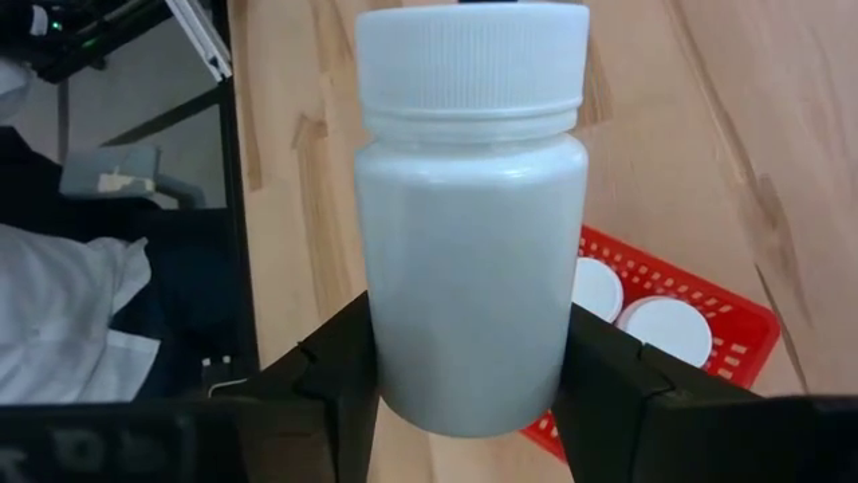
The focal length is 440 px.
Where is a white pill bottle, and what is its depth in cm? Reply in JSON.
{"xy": [472, 161], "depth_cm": 5.9}
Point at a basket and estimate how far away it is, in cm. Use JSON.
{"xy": [743, 322], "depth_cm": 20.2}
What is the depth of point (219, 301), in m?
0.80
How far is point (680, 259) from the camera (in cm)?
26.5
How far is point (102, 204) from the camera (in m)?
0.99
